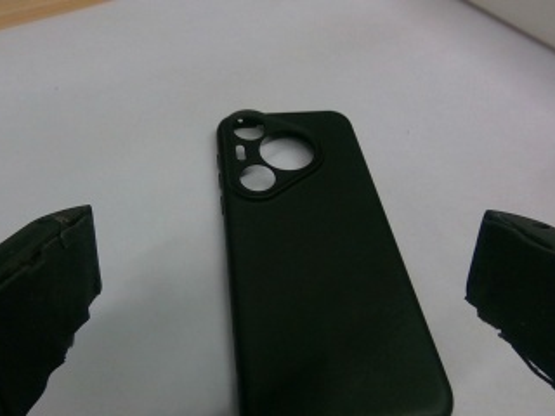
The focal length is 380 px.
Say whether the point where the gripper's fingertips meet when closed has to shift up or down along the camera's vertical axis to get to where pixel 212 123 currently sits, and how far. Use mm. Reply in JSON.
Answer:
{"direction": "up", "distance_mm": 52}

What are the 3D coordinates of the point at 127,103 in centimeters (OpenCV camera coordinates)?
(-9.4, -6.5, 22.7)

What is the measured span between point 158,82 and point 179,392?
0.617ft

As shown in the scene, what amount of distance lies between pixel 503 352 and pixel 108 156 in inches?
8.22

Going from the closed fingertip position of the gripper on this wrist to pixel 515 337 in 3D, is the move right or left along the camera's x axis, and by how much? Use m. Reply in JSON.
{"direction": "right", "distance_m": 0.049}

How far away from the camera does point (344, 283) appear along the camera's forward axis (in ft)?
0.52

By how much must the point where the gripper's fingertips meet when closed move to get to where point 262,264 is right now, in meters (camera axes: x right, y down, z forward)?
(-0.008, 0.022, 0.049)

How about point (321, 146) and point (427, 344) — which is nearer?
point (427, 344)

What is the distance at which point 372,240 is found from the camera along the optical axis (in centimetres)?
17.3

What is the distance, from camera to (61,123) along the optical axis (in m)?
0.21

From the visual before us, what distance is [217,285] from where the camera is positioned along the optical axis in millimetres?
164

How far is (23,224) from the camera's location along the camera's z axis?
0.565ft

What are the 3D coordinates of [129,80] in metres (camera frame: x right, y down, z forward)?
(-0.098, -0.084, 0.240)

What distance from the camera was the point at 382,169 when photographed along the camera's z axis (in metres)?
0.21

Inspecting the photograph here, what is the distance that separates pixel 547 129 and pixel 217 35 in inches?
8.94

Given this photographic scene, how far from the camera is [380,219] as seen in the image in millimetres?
180

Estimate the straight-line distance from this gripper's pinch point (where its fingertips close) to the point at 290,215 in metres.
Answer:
0.06

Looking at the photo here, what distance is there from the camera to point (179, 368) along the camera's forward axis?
0.469ft

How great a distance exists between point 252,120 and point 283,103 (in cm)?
3.8

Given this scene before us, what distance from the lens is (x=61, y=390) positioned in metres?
0.13

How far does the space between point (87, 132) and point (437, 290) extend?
20.2cm

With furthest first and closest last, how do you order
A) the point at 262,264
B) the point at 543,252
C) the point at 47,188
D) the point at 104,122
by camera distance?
the point at 104,122 > the point at 47,188 > the point at 262,264 > the point at 543,252

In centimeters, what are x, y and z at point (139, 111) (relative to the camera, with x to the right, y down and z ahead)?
(-8.4, -5.9, 22.3)

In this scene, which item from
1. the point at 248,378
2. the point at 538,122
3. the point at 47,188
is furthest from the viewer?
the point at 538,122

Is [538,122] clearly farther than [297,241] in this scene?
Yes

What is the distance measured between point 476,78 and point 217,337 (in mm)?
244

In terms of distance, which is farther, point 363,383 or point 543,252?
point 363,383
